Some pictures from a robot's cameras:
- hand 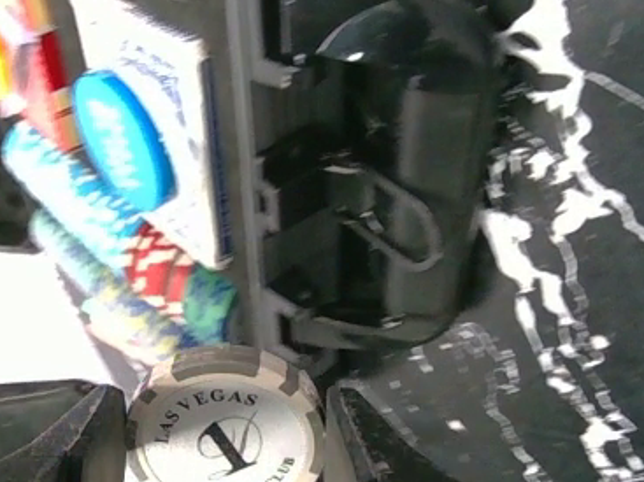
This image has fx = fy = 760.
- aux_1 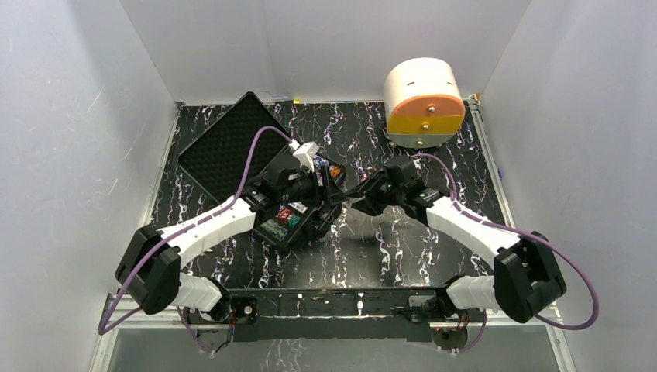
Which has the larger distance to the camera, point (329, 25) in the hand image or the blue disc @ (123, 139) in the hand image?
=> the blue disc @ (123, 139) in the hand image
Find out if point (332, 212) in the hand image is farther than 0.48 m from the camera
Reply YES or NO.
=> NO.
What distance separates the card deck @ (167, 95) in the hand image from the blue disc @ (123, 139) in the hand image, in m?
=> Roughly 0.022 m in a straight line.
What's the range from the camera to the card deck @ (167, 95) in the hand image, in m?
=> Roughly 0.244 m.
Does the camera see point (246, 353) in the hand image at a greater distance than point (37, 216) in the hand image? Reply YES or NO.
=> NO.
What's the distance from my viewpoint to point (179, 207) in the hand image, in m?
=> Roughly 0.281 m.
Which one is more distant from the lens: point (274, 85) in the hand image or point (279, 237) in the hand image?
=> Point (279, 237) in the hand image is the more distant one.
